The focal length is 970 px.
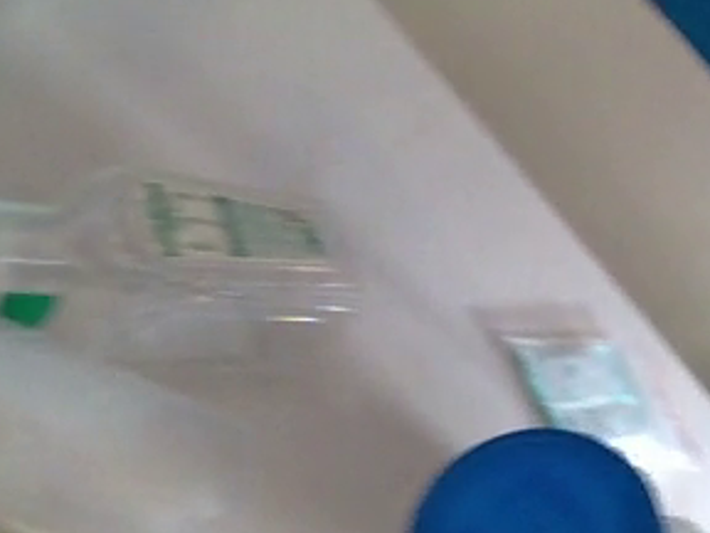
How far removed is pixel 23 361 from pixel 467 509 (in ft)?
0.533

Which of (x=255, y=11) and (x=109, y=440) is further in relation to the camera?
(x=255, y=11)

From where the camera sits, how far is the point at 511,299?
558 mm

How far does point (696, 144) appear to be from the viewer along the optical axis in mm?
690

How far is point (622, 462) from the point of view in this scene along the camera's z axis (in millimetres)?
126

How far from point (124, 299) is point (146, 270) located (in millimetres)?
12

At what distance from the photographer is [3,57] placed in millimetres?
412

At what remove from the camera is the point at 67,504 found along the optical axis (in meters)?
0.242

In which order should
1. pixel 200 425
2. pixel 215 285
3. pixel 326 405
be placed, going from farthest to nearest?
pixel 326 405 > pixel 215 285 > pixel 200 425

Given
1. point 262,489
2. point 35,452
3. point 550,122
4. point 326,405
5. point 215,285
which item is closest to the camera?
point 35,452

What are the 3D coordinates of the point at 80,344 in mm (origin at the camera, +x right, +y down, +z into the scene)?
(-84, 24, 299)

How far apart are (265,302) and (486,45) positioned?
18.93 inches

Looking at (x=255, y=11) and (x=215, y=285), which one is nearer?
(x=215, y=285)

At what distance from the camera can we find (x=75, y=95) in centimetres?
42.7

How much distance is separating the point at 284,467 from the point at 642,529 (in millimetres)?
255

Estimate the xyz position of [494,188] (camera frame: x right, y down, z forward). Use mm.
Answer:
(92, -50, 637)

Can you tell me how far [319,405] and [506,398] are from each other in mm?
128

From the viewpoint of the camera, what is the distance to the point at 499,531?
123 mm

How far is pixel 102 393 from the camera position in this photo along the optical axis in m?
0.263

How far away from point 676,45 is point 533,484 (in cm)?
62.2

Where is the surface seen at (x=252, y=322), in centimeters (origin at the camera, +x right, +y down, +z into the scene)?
(-3.6, 2.0, 34.1)

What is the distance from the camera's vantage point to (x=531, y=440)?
0.423 feet

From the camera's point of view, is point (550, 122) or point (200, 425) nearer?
point (200, 425)
